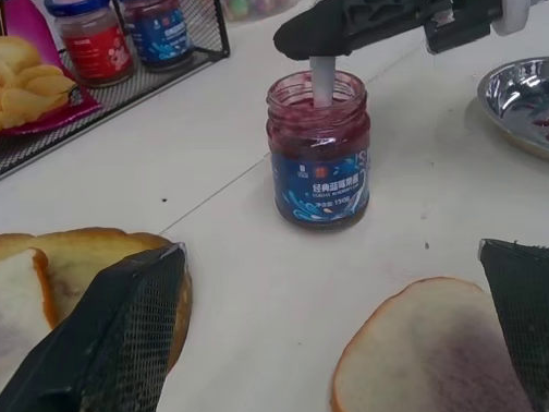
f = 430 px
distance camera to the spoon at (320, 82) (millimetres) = 230
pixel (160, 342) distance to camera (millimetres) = 85
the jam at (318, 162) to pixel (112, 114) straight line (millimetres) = 257
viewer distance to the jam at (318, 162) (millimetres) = 224
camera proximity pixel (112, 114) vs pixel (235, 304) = pixel (235, 304)
